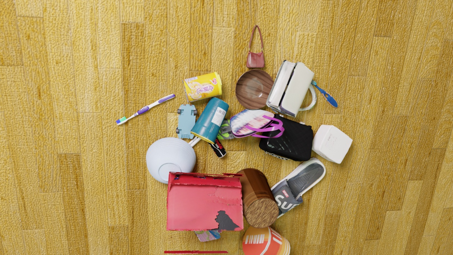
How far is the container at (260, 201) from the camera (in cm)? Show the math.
Opposite edges: (254, 168), (263, 227)
True span parallel to the image plane ≈ 18.6 cm
Apparent span = sqrt((263 - 254)^2 + (227 - 168)^2) = 60 px
Focal length ≈ 320 px
Depth = focal length * true span / apparent span = 320 * 18.6 / 60 = 99.2 cm
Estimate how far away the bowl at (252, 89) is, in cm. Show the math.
Opposite edges: (254, 69), (254, 109)
True span parallel to the image plane ≈ 12.0 cm
Apparent span = 109 - 69 = 40 px
Depth = focal length * true span / apparent span = 320 * 12.0 / 40 = 96.0 cm
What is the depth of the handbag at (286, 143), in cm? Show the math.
Opposite edges: (262, 133), (311, 151)
True span parallel to the image plane ≈ 16.6 cm
Apparent span = sqrt((311 - 262)^2 + (151 - 133)^2) = 52 px
Depth = focal length * true span / apparent span = 320 * 16.6 / 52 = 102.2 cm
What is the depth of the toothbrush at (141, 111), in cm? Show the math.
Opposite edges: (116, 123), (174, 94)
True span parallel to the image plane ≈ 18.7 cm
Apparent span = sqrt((174 - 116)^2 + (123 - 94)^2) = 65 px
Depth = focal length * true span / apparent span = 320 * 18.7 / 65 = 92.1 cm
